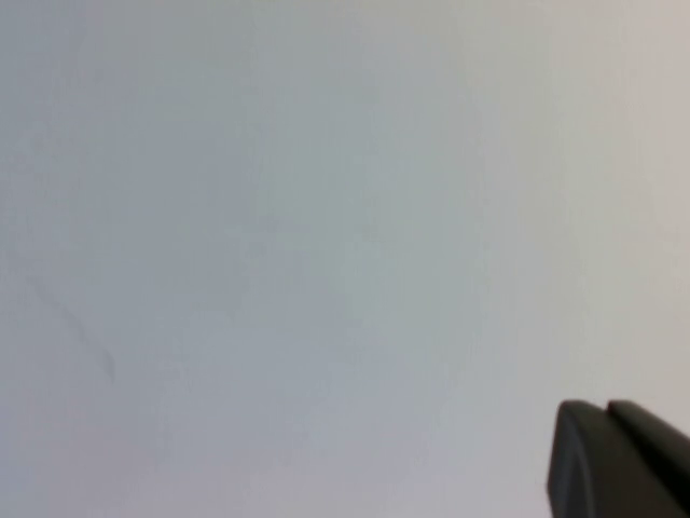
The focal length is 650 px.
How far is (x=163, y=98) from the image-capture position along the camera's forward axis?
0.981 feet

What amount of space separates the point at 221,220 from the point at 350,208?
2.45 inches

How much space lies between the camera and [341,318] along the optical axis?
0.324 meters

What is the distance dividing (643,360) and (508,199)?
114 millimetres

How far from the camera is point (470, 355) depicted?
334 mm

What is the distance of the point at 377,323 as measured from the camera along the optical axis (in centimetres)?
32.6

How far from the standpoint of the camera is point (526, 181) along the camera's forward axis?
321 millimetres

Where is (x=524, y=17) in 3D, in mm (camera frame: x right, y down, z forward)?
(88, -116, 307)

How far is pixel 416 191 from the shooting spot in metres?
0.317

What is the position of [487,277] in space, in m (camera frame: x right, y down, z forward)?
(0.076, 0.006, 0.328)

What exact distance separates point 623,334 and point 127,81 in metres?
0.274

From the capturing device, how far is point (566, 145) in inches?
12.60

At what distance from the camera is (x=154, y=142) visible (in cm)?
30.2

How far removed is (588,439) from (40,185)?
0.274 m

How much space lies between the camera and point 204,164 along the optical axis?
12.04 inches

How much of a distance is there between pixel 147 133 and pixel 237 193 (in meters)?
0.049

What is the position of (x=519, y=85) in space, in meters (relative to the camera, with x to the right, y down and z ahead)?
(0.087, -0.086, 0.313)

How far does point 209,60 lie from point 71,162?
0.078 metres
